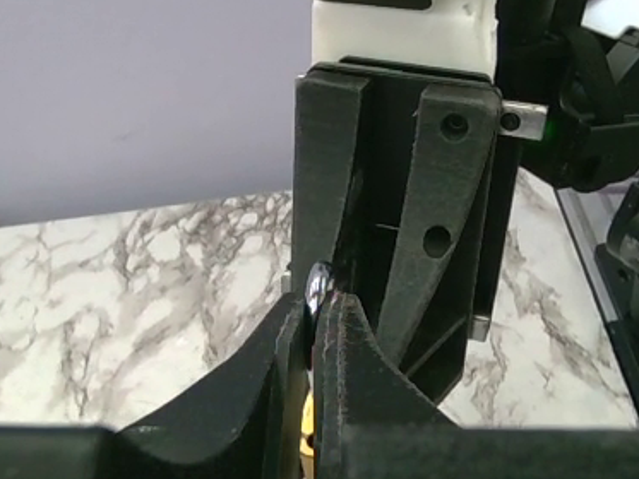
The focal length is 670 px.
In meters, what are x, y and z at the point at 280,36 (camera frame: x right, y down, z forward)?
(-0.042, -0.218, 0.719)

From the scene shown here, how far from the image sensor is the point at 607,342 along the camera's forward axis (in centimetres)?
56.3

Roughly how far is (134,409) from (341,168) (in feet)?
1.554

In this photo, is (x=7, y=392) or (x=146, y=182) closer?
(x=7, y=392)

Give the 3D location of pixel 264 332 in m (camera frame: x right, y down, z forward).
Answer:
(-0.009, 0.016, 0.117)

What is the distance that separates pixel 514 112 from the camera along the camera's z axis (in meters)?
0.196

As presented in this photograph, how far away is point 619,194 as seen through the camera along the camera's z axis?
0.684 meters

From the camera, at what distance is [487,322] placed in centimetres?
23.5

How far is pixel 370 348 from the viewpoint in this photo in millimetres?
109

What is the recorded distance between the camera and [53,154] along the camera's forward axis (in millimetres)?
833

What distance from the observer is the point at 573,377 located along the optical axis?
0.545 meters

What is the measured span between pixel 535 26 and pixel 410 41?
78 millimetres

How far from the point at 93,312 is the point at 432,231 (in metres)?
0.583

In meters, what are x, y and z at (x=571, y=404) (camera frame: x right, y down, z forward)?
(0.201, 0.131, 0.527)

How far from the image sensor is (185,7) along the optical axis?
2.294 ft

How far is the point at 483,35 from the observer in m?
0.196

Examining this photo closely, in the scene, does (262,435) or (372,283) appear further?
(372,283)

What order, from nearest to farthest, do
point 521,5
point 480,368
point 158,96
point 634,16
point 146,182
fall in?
point 521,5
point 634,16
point 480,368
point 158,96
point 146,182

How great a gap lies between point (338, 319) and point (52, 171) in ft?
2.645

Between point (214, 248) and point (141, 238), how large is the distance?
0.320 feet

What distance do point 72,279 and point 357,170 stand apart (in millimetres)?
620

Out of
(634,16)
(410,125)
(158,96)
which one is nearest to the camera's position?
(410,125)

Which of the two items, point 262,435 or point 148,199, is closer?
point 262,435
